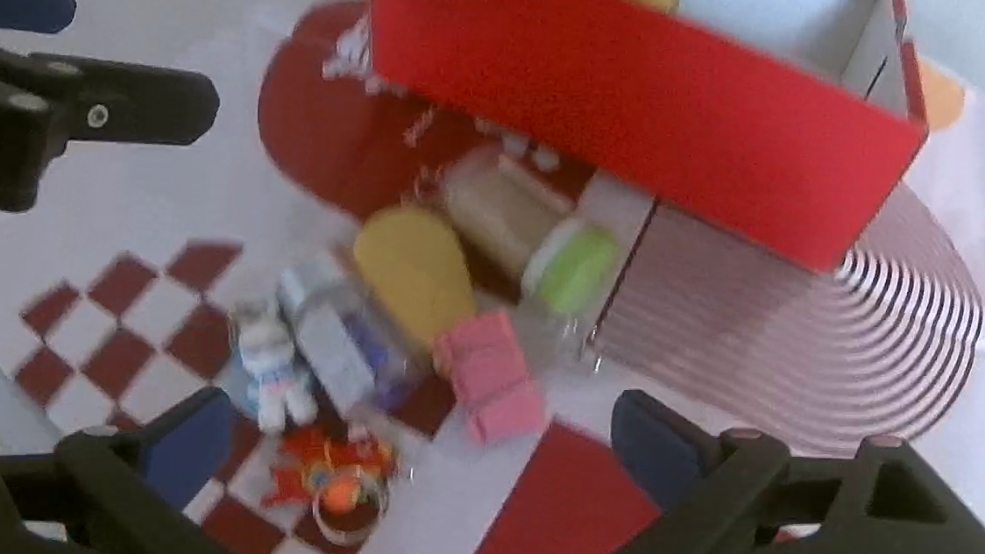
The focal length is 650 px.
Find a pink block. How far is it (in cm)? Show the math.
Pixel: (492, 375)
Edge pixels: (463, 321), (514, 437)
Size in the image = √((514 − 463)² + (437 − 321)²) = 127 px
True size ≈ 5.2 cm
Distance = focal length × true size ÷ size in the image = 650 × 5.2 ÷ 127 = 26.6 cm
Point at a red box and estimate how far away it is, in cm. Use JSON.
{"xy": [615, 103], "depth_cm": 29.2}
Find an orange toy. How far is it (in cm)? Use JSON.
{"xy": [343, 485], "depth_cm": 24.2}
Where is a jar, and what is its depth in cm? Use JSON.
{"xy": [510, 213], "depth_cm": 28.4}
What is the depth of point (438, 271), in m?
0.291
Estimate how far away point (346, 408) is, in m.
0.245
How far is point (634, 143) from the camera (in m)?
0.304
